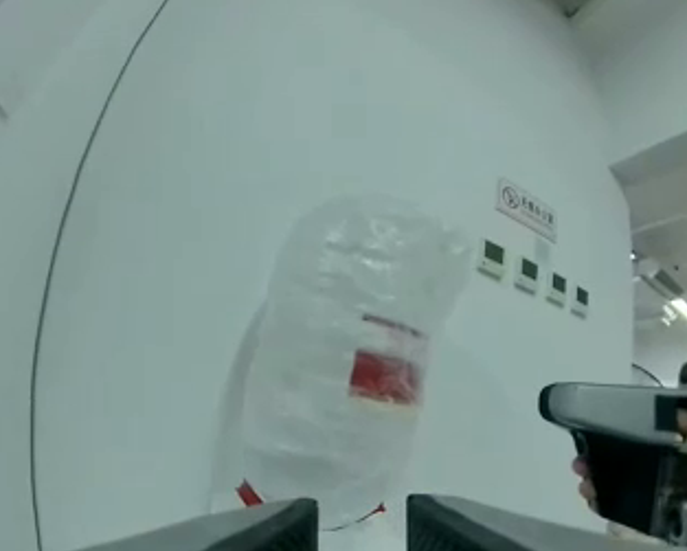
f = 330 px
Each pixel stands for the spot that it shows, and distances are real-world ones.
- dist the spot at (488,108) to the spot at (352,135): 51 cm
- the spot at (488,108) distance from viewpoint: 96 cm
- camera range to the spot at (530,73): 112 cm
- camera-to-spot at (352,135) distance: 76 cm
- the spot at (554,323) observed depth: 85 cm
